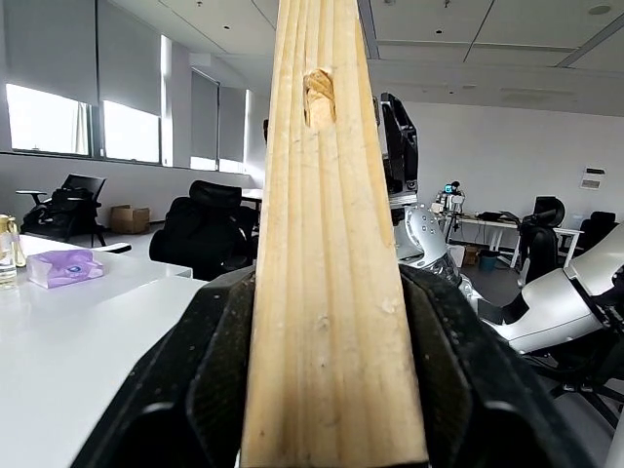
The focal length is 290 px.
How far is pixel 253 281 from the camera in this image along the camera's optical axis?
0.08m

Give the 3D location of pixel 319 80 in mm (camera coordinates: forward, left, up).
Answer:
(99, 1, 58)

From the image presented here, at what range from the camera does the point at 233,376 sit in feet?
0.20

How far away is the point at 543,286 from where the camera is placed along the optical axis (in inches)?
12.00

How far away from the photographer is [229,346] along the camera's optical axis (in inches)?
2.42

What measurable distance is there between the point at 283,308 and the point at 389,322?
0.081 feet

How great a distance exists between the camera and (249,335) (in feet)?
0.23

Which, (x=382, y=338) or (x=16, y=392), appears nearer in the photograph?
(x=382, y=338)

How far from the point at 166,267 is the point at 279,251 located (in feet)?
3.01

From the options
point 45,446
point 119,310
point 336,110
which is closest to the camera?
point 336,110

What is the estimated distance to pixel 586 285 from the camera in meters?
0.28

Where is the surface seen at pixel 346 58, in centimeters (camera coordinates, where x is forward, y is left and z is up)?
(10.3, -0.8, 6.8)

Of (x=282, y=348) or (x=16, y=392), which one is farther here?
(x=16, y=392)

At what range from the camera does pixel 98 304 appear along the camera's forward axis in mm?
622

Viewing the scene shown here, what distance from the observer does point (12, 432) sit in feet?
1.04

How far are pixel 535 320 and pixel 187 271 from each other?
83.7 cm

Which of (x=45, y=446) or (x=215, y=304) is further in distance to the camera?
(x=45, y=446)

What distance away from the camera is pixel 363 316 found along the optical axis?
0.07 metres

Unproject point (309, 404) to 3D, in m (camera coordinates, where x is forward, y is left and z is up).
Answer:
(0.061, 0.003, -0.031)

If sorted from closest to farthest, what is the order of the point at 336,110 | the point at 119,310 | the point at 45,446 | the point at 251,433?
1. the point at 251,433
2. the point at 336,110
3. the point at 45,446
4. the point at 119,310

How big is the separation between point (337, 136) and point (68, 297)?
30.96 inches

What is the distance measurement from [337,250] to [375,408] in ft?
0.12
